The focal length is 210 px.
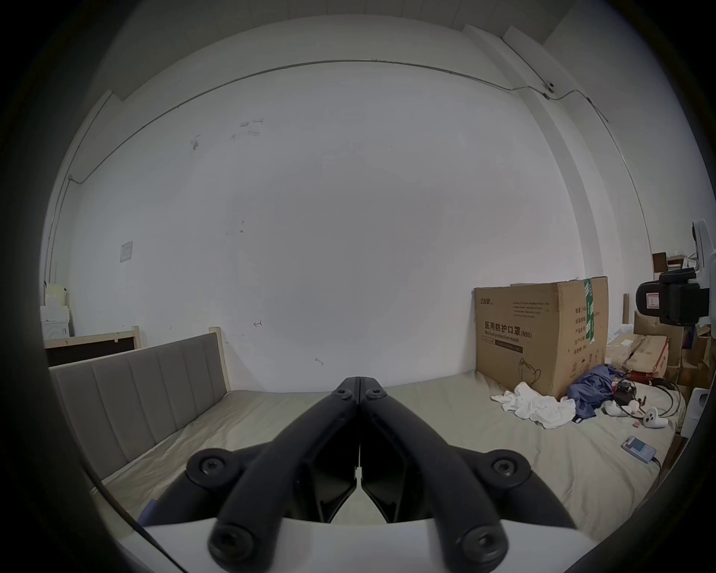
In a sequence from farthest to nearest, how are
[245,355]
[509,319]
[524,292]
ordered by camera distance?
[245,355] > [509,319] > [524,292]

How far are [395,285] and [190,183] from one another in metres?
1.62

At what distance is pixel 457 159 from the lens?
46.38 inches

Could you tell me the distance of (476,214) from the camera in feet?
3.81

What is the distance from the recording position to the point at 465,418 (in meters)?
0.64

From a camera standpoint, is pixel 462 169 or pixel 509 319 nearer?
pixel 509 319

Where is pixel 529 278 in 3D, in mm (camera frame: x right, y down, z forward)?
(1192, -61, 1160)

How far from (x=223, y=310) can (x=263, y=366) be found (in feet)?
1.32

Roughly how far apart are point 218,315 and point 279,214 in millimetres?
701

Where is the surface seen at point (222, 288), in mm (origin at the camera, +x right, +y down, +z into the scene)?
(-801, 6, 1087)

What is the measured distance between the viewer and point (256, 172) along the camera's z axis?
1.13m

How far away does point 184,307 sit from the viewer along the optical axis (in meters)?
1.06

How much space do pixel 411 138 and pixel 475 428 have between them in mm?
1621

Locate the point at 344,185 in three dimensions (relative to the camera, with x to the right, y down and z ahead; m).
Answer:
(-0.082, -0.594, 1.144)

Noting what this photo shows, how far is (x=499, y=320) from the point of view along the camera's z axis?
0.90 meters

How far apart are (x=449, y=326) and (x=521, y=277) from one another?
65.2cm

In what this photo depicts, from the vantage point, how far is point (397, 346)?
3.634 feet

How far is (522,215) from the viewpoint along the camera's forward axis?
117.6 centimetres

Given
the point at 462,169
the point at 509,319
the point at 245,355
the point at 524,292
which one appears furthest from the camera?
the point at 462,169

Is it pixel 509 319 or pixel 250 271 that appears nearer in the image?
pixel 509 319

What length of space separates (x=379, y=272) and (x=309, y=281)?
378 mm

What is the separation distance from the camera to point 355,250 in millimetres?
1127

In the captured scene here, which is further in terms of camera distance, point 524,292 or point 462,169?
point 462,169
